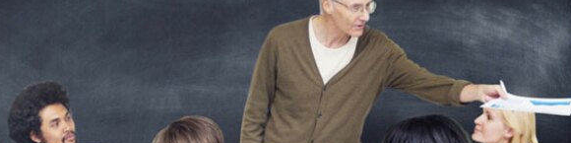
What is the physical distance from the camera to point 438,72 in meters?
5.17

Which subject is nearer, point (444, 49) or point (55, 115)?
point (55, 115)

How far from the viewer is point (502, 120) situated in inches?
173

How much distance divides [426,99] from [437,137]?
6.90 ft

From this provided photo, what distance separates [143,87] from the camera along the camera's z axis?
5.15 m

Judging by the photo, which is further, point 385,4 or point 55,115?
point 385,4

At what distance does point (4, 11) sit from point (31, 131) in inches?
48.8

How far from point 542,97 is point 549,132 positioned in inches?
6.7

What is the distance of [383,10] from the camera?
514cm

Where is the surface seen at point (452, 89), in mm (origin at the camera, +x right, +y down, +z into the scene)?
(618, 65, 4616)

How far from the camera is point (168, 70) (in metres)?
5.15

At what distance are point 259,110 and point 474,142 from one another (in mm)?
1006

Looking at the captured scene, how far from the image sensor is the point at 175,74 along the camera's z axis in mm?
5153

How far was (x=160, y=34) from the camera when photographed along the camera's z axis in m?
5.14

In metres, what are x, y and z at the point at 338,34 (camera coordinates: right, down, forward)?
(0.19, -0.13, 4.46)

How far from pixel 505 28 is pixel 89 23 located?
5.70 ft

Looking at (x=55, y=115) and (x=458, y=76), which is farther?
(x=458, y=76)

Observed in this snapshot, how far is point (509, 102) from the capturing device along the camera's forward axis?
413 centimetres

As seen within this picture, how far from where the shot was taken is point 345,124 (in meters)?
4.51

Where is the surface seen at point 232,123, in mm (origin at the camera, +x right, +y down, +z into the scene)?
(-220, 218, 5168)

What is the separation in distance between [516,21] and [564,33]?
207mm
